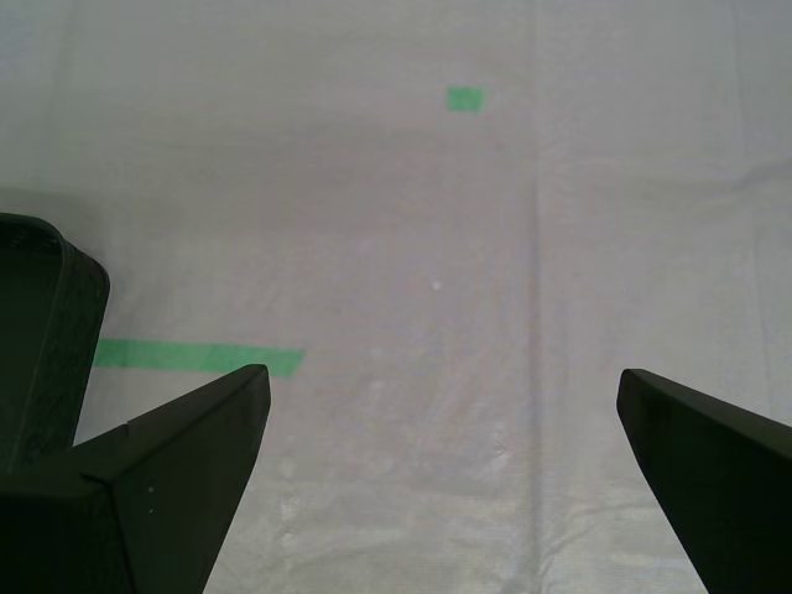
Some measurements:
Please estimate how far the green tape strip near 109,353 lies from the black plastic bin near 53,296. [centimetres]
around 6.5 centimetres
